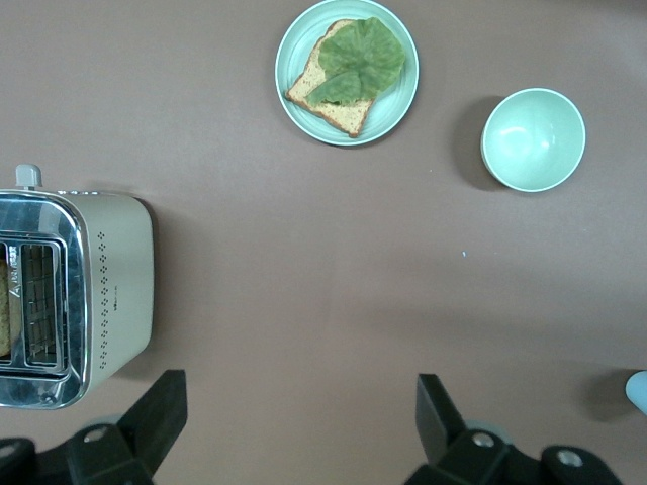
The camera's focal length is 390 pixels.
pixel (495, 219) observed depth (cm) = 58
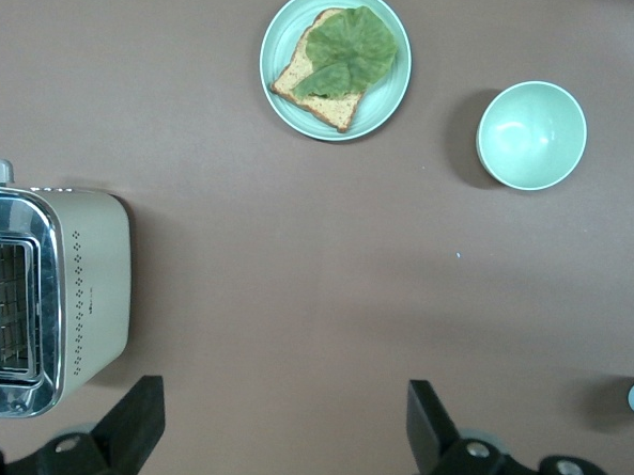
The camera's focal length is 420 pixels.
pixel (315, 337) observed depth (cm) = 61
